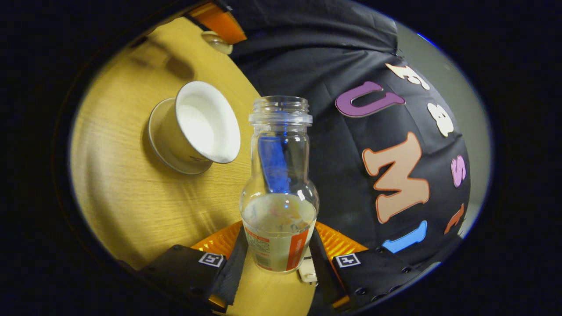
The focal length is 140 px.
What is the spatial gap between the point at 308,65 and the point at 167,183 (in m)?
0.851

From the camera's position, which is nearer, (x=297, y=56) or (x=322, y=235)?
(x=322, y=235)

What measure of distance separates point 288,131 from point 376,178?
0.568 m

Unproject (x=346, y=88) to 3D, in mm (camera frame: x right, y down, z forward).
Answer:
(337, -429, 575)

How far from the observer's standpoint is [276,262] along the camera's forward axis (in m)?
0.093

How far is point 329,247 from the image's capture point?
0.286ft

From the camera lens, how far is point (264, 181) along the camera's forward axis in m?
0.089

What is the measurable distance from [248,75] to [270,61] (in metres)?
0.160

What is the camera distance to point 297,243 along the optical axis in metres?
0.086

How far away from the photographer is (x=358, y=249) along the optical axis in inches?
3.02

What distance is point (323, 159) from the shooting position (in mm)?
585

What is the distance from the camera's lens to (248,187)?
96mm

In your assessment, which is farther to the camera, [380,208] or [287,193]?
[380,208]

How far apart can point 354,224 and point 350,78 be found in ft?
2.743

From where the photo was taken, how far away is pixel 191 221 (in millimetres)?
117

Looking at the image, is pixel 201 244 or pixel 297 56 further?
pixel 297 56

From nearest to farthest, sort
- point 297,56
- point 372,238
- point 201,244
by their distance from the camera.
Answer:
point 201,244 → point 372,238 → point 297,56

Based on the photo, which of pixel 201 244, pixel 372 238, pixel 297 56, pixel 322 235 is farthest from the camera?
pixel 297 56

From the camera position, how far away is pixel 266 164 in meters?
0.088

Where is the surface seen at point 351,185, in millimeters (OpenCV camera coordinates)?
(286, 110, 520)

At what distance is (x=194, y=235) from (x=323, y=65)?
0.929m

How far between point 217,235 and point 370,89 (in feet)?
2.762

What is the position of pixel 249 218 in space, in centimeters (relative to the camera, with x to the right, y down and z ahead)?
(-2.2, 4.4, 8.8)
